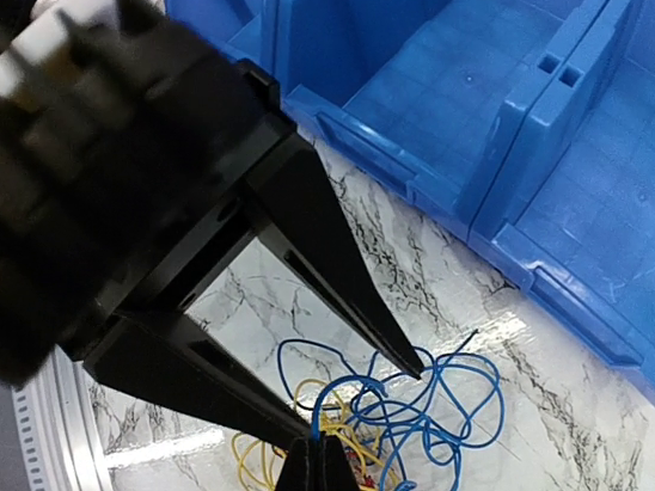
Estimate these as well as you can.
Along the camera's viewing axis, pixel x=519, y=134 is one hundred fifty-two millimetres out.
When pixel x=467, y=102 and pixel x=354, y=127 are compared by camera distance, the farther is pixel x=467, y=102.
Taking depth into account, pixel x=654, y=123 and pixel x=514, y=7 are one hundred fifty-one millimetres apart.
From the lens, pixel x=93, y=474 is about two hundred sixty-eight millimetres away.
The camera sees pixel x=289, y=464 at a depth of seventy-eight millimetres.
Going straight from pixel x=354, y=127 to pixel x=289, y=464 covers one hundred ninety-three millimetres.
